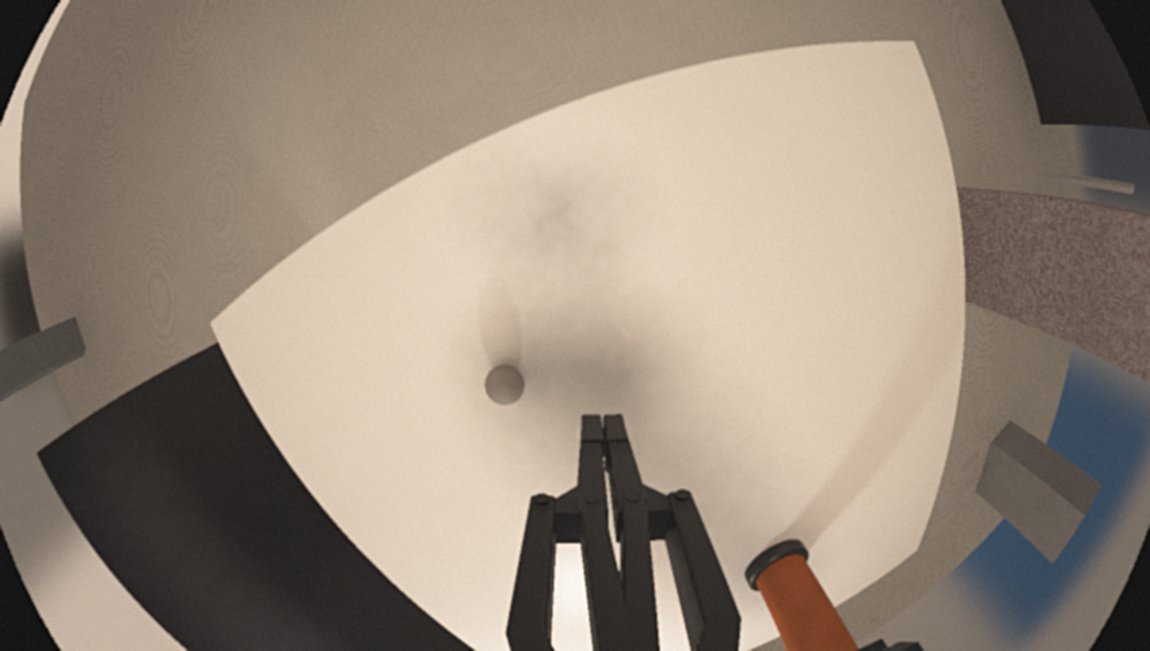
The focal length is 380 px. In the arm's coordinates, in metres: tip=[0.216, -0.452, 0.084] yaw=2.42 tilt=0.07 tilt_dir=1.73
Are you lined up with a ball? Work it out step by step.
Ball: at (505, 384)
Spot straight below the gripper: (583, 341)
Error right in the image ~ -0.056 m
Error up in the image ~ -0.021 m
Image right, in the arm's axes = (cos(yaw), sin(yaw)) = (cos(2.42), sin(2.42)) = (-0.751, 0.661)
Image up, in the arm's axes = (-sin(yaw), cos(yaw)) = (-0.661, -0.751)
Move = error right * image right + error up * image up = -0.056 * (-0.751, 0.661) + (-0.021) * (-0.661, -0.751) = (0.056, -0.021) m
Goal = tip + move = (0.216, -0.452) + (0.056, -0.021) = (0.272, -0.473) m
Length of the move = sqrt(0.056**2 + (-0.021)**2) = 0.060 m
Lined up (within 0.02 m)? 0.060 >= 0.02, so no
